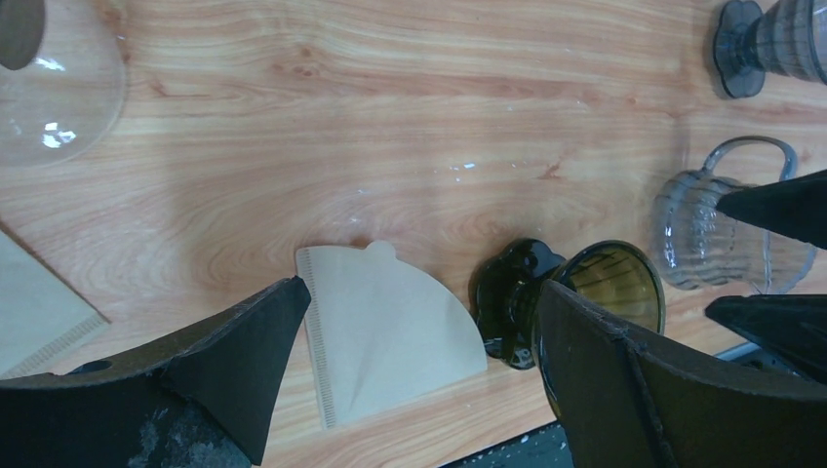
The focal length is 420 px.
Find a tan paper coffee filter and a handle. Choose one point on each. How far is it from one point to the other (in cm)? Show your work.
Tan paper coffee filter: at (394, 340), depth ≈ 27.2 cm
Handle: at (745, 140), depth ≈ 36.1 cm
Difference in the image plane ≈ 33.4 cm
Depth difference = 36.1 - 27.2 = 8.9 cm
Distance = √(difference in the image plane² + depth difference²) = √(33.4² + 8.9²) = 34.6 cm
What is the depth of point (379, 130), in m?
0.262
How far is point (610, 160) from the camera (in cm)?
35.4
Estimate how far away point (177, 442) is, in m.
0.074
